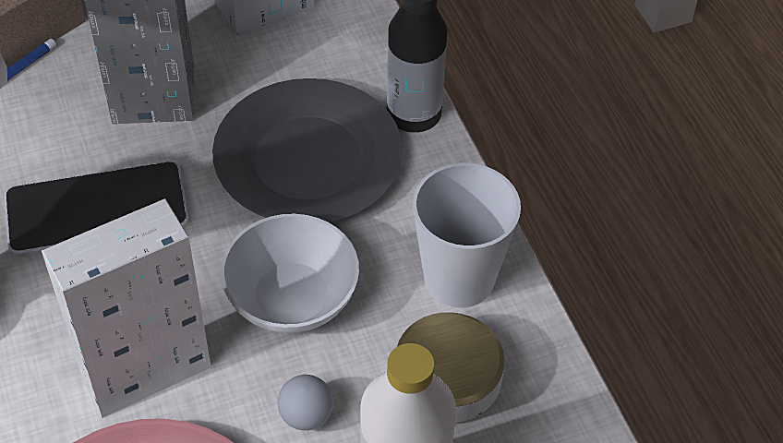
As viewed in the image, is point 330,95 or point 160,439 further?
point 330,95

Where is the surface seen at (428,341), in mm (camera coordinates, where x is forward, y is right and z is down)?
(1085, 29, 93)

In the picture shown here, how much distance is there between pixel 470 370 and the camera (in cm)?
107.0

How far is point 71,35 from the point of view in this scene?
132.4cm

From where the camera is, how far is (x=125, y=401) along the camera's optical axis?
107.8 centimetres

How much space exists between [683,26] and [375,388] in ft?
5.904

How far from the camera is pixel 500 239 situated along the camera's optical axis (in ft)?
3.488

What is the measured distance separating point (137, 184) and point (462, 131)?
294 millimetres

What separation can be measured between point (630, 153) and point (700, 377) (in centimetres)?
44.5

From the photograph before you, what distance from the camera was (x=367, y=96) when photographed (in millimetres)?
1262

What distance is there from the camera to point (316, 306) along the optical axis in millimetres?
1140

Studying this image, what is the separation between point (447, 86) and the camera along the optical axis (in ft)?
8.114

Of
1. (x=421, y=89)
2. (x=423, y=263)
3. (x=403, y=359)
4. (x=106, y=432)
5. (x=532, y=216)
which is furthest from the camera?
(x=532, y=216)

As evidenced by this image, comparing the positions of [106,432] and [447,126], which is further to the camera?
[447,126]

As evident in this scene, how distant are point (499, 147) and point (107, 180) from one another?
1261 mm

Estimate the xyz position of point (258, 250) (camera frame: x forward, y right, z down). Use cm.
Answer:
(115.7, -11.0, 2.4)

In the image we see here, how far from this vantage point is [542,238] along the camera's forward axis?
227.6cm
